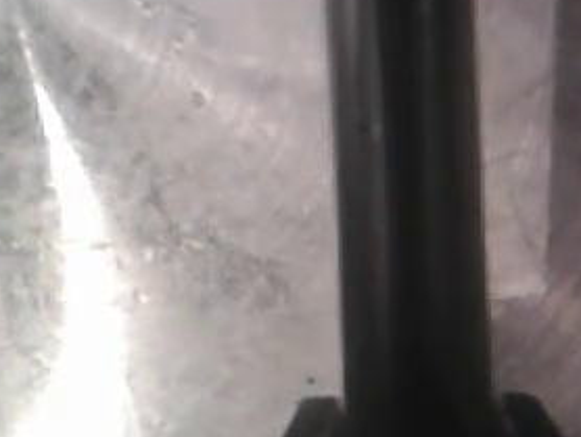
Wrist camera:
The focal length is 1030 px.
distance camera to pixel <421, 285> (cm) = 10.4
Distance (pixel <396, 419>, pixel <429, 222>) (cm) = 2.0
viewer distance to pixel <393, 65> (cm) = 10.5
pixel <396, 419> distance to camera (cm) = 10.4
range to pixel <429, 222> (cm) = 10.4
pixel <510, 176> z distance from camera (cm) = 13.5
